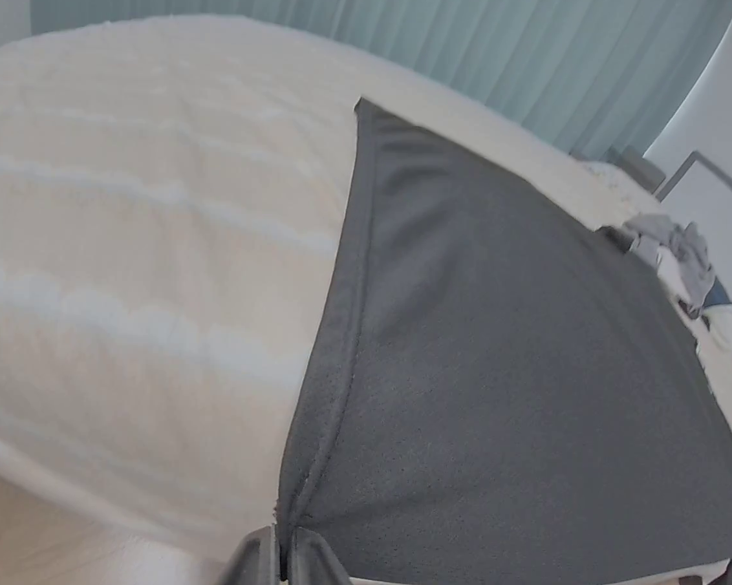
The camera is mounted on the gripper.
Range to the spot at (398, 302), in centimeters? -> 16.7 cm.
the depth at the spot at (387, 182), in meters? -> 0.239 m.
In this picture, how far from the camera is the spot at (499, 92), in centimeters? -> 148.3 cm.
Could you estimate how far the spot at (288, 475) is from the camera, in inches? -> 3.8 in.
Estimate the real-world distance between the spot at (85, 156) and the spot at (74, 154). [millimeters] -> 8 mm.
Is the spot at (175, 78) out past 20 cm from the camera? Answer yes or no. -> Yes.
